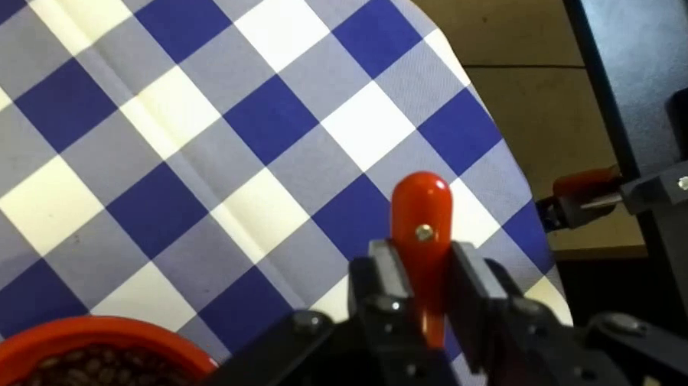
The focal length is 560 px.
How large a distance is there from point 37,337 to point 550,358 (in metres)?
0.237

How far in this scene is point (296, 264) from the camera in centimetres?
33.1

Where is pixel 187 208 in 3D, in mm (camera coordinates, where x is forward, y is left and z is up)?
(326, 92, -9)

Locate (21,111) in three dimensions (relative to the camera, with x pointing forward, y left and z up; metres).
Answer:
(0.319, 0.187, 0.047)

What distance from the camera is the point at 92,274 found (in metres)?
0.311

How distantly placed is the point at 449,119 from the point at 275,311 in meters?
0.162

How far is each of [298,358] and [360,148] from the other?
25.1 cm

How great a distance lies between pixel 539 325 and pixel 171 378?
0.223 m

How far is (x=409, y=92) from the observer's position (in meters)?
0.362

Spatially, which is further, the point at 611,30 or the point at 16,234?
the point at 611,30

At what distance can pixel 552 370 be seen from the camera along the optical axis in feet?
0.322

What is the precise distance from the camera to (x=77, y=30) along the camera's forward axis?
332 millimetres

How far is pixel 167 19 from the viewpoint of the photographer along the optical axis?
1.125 feet

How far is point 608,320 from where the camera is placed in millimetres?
122

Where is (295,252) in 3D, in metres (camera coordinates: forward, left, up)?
(0.332, 0.029, -0.036)

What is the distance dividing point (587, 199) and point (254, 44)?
0.233m

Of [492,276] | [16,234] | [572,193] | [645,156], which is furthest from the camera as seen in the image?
[572,193]

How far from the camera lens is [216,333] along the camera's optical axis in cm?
31.7

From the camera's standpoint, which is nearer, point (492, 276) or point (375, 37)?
point (492, 276)

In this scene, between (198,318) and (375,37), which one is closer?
(198,318)

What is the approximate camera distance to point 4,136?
1.034 feet

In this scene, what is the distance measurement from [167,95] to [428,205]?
22.6 cm

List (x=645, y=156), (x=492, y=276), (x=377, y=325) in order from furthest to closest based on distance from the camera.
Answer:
(x=645, y=156), (x=492, y=276), (x=377, y=325)
